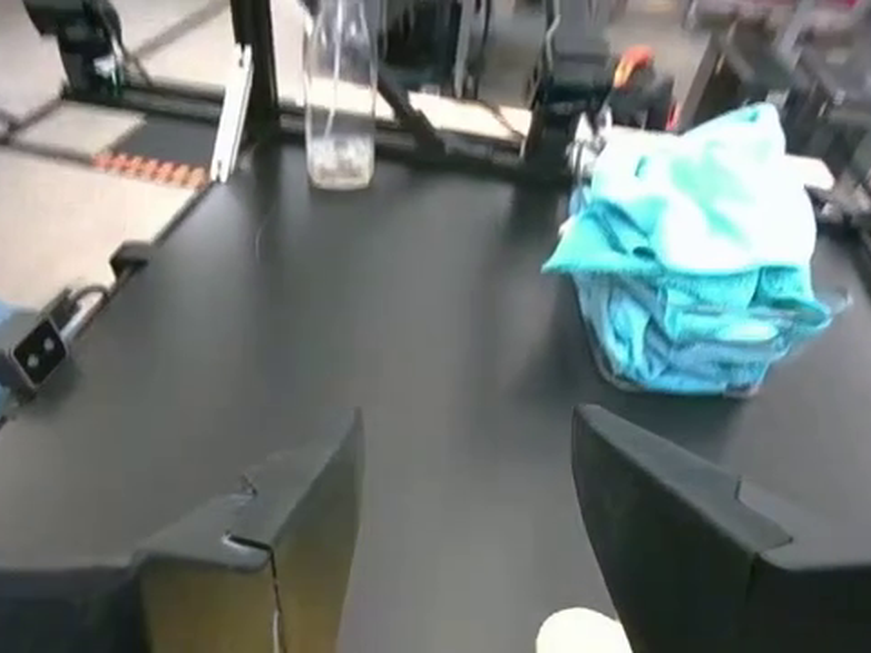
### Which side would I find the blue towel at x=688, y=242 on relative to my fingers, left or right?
Right

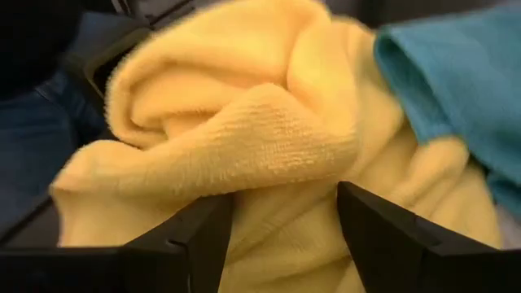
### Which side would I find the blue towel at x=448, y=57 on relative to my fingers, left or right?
Right

